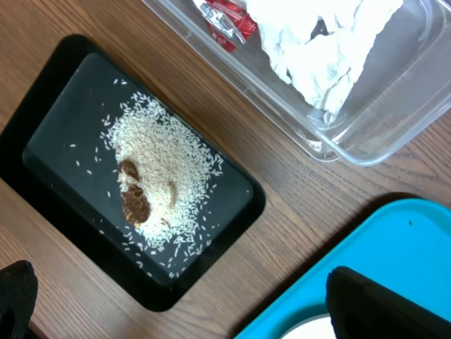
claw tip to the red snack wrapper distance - 24 cm.
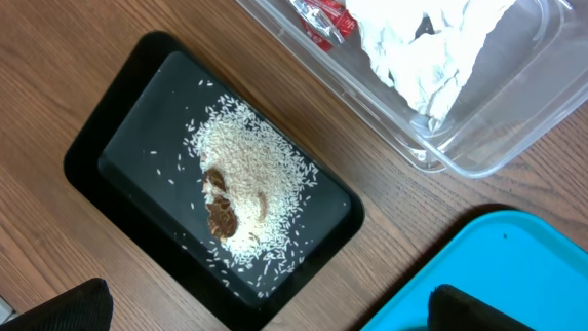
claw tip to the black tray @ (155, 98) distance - 31 cm.
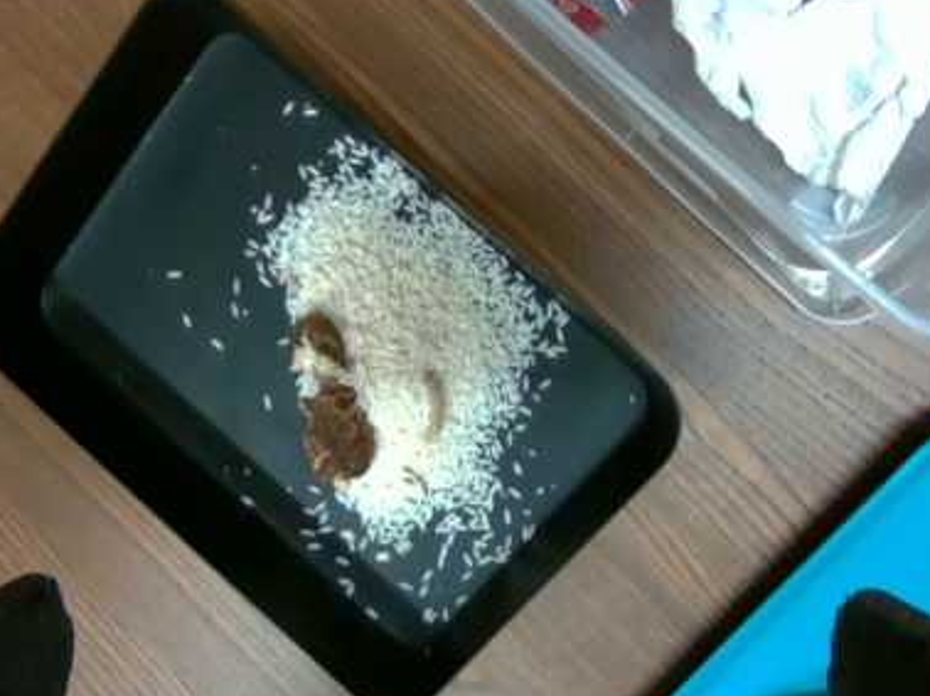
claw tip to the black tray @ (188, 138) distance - 31 cm.
